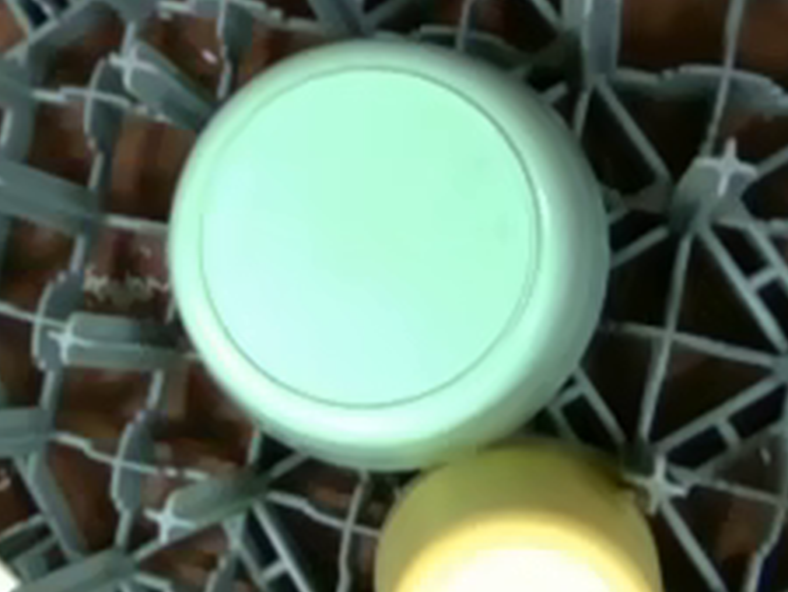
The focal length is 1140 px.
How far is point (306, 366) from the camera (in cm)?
27.4
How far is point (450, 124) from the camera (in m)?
0.268
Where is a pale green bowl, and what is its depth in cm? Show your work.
Location: (386, 246)
Endpoints: (169, 255), (604, 255)
Size in the image = 604 - 169 = 435 px
Physical size ~ 10.6 cm
Depth = focal length * physical size / size in the image = 1140 * 10.6 / 435 = 27.8 cm
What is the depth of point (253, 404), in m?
0.278
